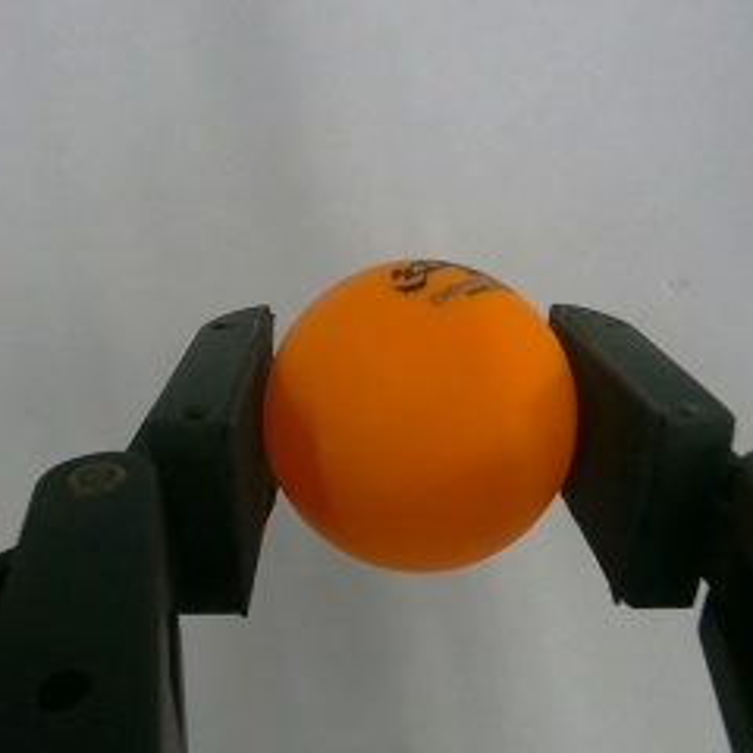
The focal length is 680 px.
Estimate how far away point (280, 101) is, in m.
0.168
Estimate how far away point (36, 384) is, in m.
0.177
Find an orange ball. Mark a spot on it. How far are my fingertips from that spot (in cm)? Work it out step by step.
Where the fingertips would meet: pixel (416, 415), depth ≈ 11.2 cm
Orange ball: pixel (421, 393), depth ≈ 8.5 cm
Forward = object depth - fingertip depth = 8.5 - 11.2 = -2.7 cm
Right of the fingertips ≈ -0.1 cm
Down from the fingertips ≈ -0.4 cm
Distance = sqrt(forward^2 + right^2 + down^2) = sqrt((-2.7)^2 + (-0.1)^2 + (-0.4)^2) = 2.7 cm
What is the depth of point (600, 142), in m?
0.163
